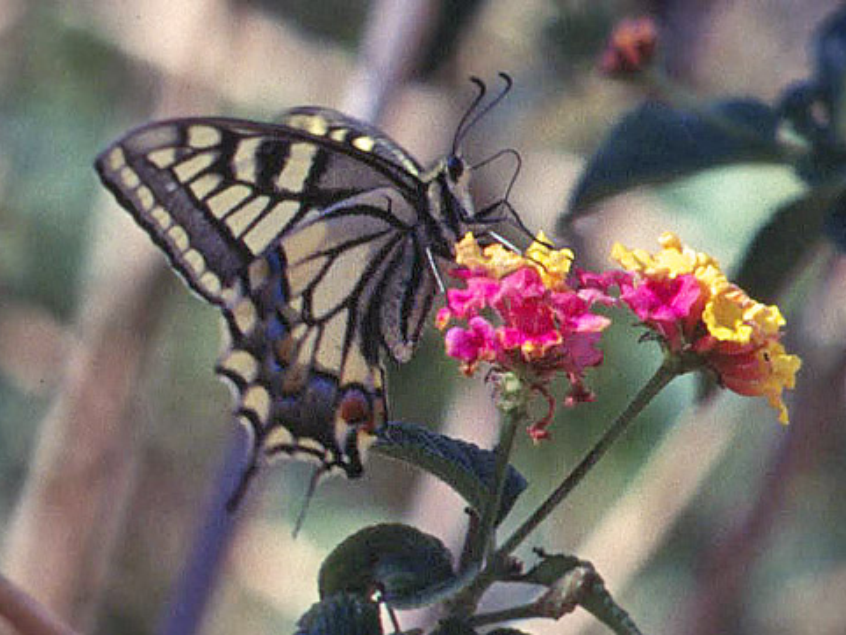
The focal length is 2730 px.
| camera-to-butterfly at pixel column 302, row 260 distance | 33 centimetres |
